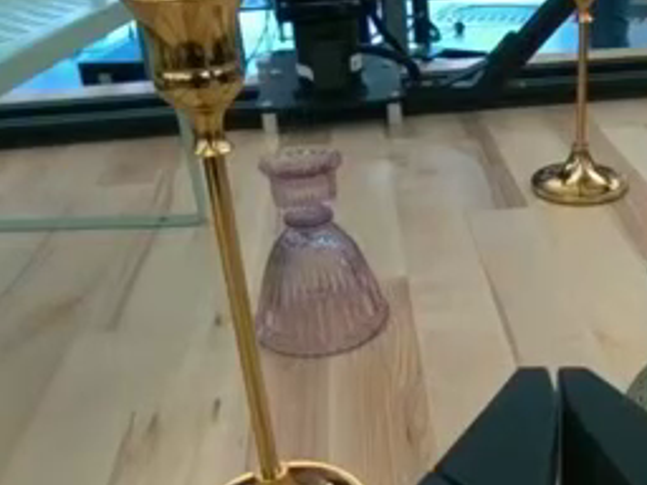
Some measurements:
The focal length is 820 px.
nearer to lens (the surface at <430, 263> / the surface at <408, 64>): The surface at <430, 263>.
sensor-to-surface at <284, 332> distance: 16.6 inches.
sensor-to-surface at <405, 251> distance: 19.9 inches.
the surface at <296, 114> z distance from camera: 29.4 inches.
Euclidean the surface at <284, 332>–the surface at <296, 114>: 14.3 inches.
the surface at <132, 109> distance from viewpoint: 30.5 inches.
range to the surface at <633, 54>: 30.6 inches.
